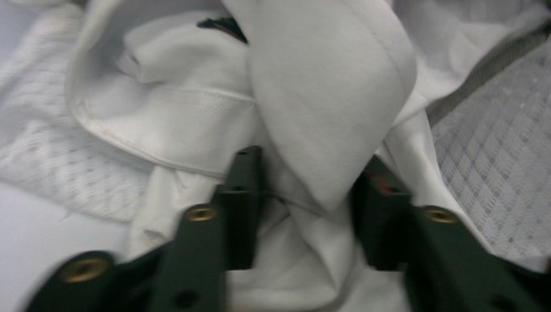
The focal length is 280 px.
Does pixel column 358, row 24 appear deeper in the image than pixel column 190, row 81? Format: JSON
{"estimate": false}
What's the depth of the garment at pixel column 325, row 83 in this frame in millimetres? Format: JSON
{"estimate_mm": 78}
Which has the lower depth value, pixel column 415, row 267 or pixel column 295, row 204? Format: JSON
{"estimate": "pixel column 415, row 267"}
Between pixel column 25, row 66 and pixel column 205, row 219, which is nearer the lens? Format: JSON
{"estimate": "pixel column 205, row 219"}
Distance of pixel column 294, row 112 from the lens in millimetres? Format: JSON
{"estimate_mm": 83}
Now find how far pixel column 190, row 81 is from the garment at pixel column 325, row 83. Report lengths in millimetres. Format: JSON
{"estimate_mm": 68}
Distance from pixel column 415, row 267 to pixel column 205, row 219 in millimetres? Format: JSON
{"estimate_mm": 51}
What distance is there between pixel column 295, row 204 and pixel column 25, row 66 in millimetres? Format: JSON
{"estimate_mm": 166}
